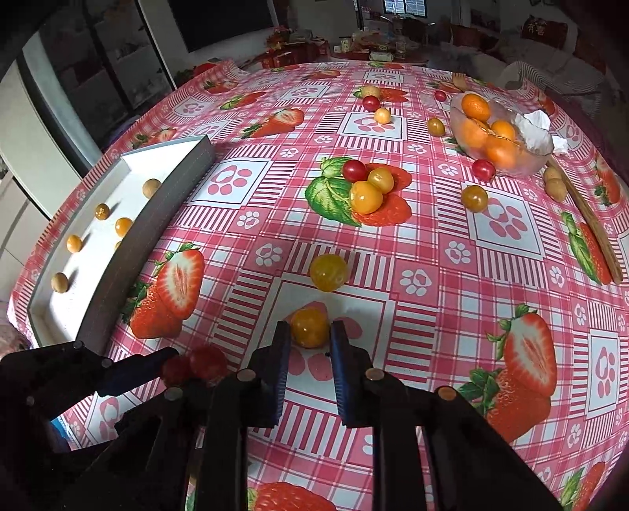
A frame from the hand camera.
Q: Which would the camera see as farther away: the surface at (484, 337) or the surface at (327, 227)?
A: the surface at (327, 227)
Q: Quick one: the surface at (102, 230) or the surface at (336, 223), which is farther out from the camera?
A: the surface at (102, 230)
Q: I want to know how far the surface at (222, 308) is from the camera.
A: 14.9 centimetres
Q: Which of these is closer to the viewer: the surface at (458, 126) or the surface at (348, 349)?
A: the surface at (348, 349)
Q: Give me the direct distance from the surface at (102, 230) to the surface at (222, 308).
A: 23.8 centimetres
